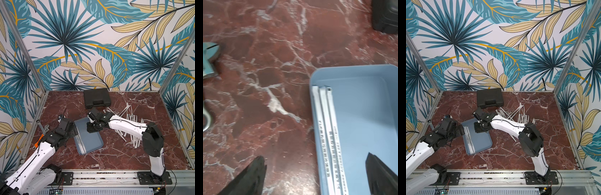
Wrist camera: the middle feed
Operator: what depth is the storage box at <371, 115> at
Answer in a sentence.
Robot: The distance from the camera to the storage box at <371, 115> is 24.4 cm.
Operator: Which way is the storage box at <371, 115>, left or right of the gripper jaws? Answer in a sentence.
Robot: In the photo, the storage box at <371, 115> is found to the right of the gripper.
